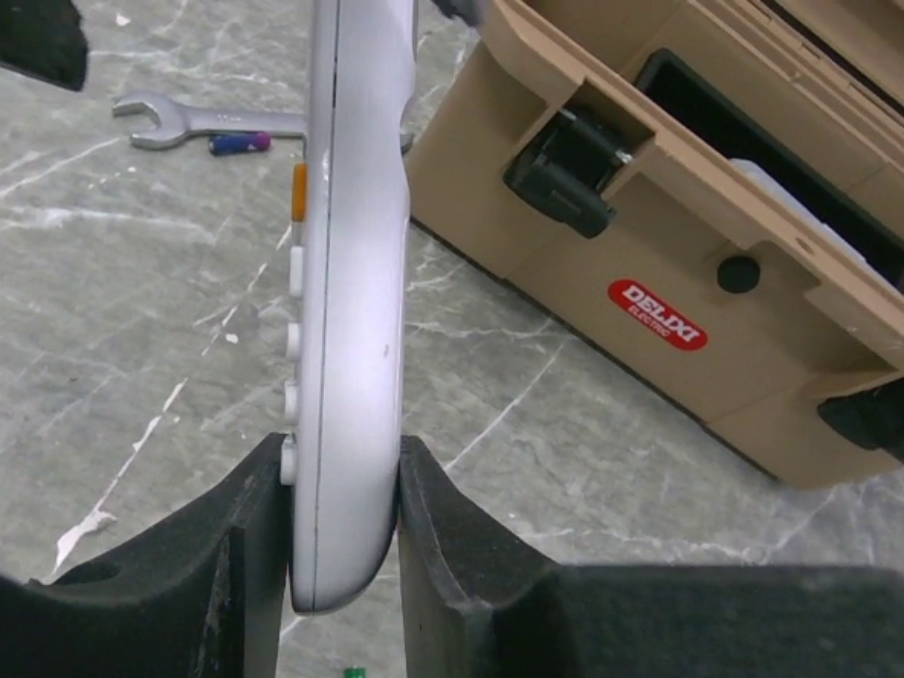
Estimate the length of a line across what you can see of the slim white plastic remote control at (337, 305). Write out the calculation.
Actual size ~ 1.8 cm
Opposite edges: (300, 304), (403, 308)
Size in the image = sqrt((403 - 300)**2 + (308 - 304)**2) = 103 px
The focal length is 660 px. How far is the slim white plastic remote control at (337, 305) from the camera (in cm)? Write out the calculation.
Depth = focal length * actual size / size in the image = 660 * 1.8 / 103 = 11.5 cm
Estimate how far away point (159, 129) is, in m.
0.426
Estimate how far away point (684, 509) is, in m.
0.479
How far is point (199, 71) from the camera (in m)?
0.474
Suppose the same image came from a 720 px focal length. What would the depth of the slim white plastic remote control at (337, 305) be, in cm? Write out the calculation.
Depth = focal length * actual size / size in the image = 720 * 1.8 / 103 = 12.6 cm
